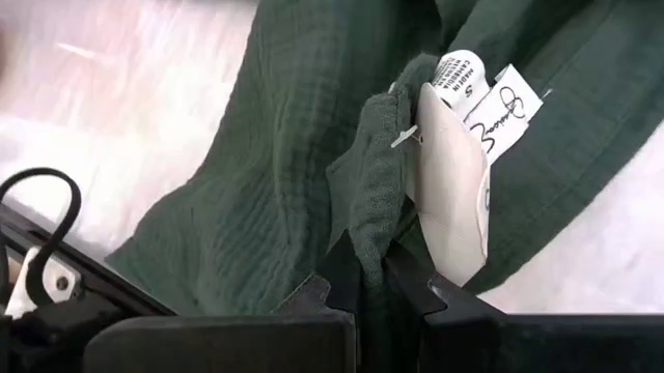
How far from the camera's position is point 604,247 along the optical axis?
15.4 centimetres

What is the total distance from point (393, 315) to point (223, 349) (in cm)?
4.7

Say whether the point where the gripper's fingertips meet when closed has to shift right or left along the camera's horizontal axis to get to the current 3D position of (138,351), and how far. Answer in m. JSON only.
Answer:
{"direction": "left", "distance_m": 0.031}

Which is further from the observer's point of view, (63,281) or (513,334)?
(63,281)

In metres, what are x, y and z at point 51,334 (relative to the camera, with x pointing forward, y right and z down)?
(0.179, -0.153, 0.078)

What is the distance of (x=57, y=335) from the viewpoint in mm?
179

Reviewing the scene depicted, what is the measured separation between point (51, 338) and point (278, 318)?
8.41 inches

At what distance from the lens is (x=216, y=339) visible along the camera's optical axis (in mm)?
35

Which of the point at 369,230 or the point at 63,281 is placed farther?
the point at 63,281

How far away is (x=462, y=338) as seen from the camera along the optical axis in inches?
1.69

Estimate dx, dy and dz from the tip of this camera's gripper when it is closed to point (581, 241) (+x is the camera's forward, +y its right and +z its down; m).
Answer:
(0.048, 0.107, 0.006)

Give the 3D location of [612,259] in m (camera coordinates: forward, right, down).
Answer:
(0.153, 0.128, 0.033)

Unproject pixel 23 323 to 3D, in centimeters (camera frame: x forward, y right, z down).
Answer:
(17.2, -16.1, 7.0)

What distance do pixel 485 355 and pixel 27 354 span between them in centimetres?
22.2

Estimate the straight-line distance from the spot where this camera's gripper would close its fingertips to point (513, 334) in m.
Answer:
0.07

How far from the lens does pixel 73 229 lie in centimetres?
25.1

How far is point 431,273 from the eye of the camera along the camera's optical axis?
0.07m

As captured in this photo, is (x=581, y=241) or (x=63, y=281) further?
(x=63, y=281)

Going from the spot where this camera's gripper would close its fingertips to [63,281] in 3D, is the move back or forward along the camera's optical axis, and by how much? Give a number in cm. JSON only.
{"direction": "forward", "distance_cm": 11.2}

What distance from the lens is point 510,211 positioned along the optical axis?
0.503ft

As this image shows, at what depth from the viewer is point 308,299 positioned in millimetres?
63

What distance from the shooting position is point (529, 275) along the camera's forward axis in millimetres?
161

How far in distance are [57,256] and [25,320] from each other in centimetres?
6.8

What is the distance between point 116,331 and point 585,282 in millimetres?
187

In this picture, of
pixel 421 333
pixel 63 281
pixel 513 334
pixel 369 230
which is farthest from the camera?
pixel 63 281

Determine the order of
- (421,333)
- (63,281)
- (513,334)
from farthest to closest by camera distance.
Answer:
(63,281), (421,333), (513,334)
